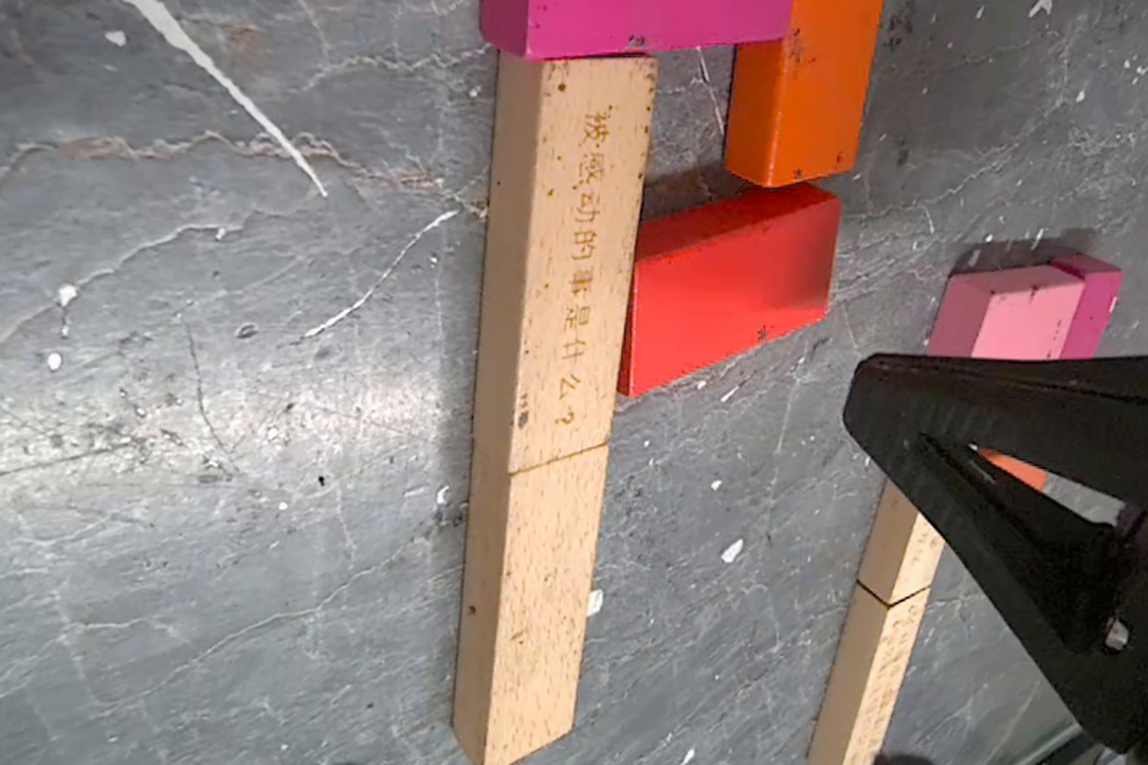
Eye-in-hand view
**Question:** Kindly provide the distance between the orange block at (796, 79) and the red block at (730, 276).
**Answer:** 4.0 cm.

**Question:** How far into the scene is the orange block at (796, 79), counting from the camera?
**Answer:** 19.4 cm.

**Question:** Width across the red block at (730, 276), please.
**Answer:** 3.4 cm.

